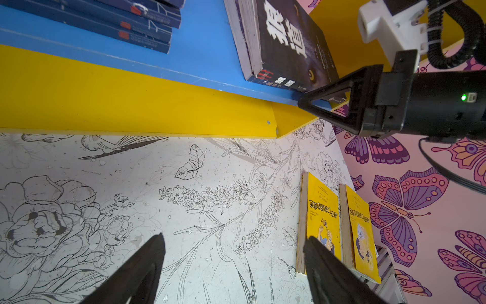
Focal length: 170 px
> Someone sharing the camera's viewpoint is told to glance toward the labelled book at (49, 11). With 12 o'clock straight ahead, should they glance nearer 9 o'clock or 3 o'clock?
9 o'clock
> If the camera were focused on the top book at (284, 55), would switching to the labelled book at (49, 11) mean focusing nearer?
yes
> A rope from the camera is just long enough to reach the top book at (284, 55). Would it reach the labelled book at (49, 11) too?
yes
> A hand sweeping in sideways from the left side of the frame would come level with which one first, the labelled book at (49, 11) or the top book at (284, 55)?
the labelled book
